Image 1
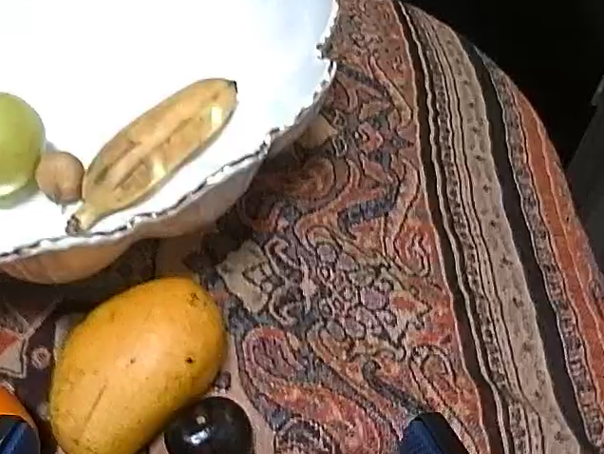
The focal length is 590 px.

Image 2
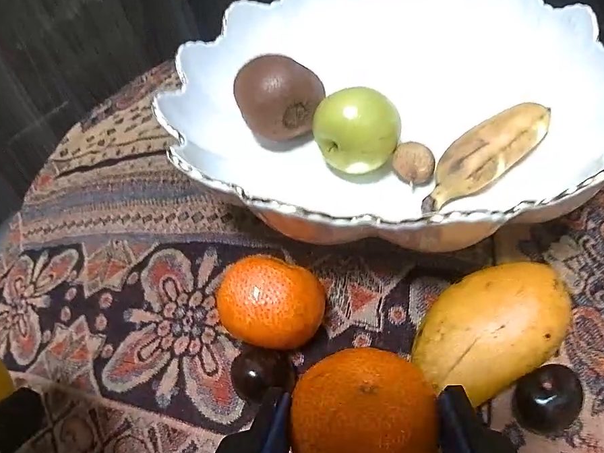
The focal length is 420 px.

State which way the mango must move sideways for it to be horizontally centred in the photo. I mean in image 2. left
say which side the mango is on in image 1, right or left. left
